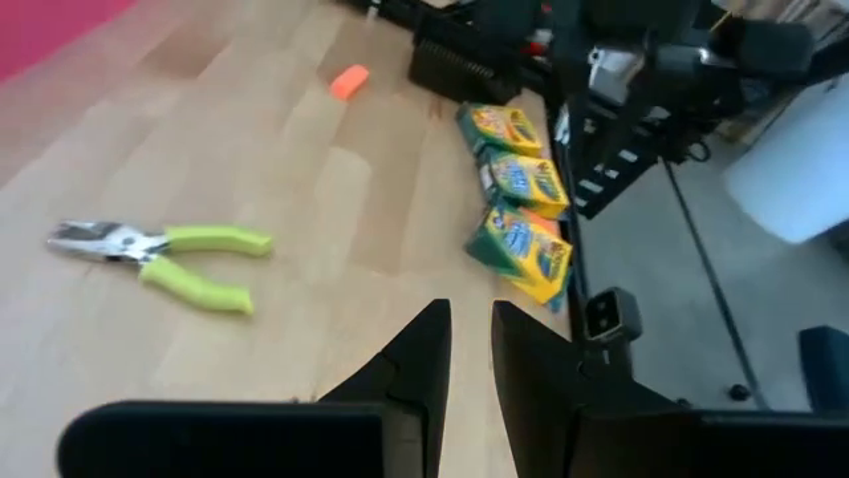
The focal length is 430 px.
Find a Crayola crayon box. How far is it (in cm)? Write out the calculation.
Pixel: (514, 244)
Endpoints: (480, 223), (565, 280)
Size in the image = √((565 - 480)² + (280 - 223)²) = 102 px
True size ≈ 10.3 cm
Depth = focal length · true size / size in the image = 430 · 10.3 / 102 = 43.4 cm
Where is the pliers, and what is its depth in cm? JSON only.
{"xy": [101, 240], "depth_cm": 28.1}
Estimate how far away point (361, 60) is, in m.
0.547
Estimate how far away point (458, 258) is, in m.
0.423
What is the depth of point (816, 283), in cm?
277.6
